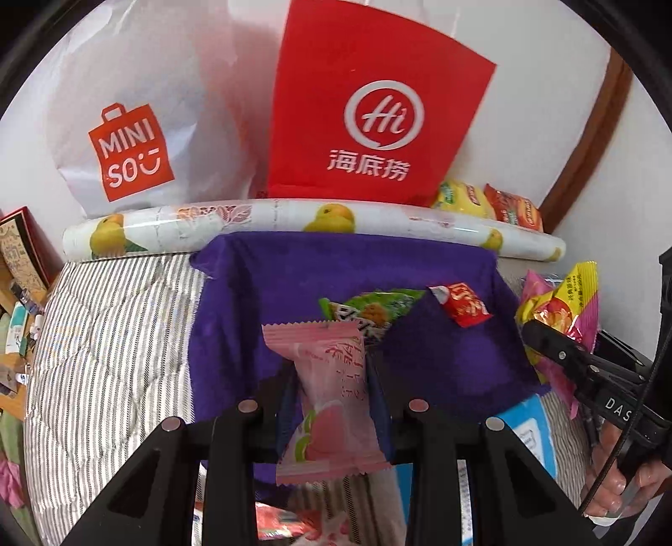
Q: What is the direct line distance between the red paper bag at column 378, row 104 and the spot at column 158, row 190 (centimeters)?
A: 23.6 centimeters
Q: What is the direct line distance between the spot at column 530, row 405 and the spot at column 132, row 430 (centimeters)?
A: 32.8 centimeters
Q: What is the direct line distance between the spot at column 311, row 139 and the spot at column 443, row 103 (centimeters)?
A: 15.0 centimeters
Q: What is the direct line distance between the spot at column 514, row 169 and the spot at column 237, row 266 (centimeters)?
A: 57.4 centimeters
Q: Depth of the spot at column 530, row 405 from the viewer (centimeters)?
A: 15.3 centimeters
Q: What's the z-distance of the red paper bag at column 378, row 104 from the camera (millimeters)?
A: 205 millimeters
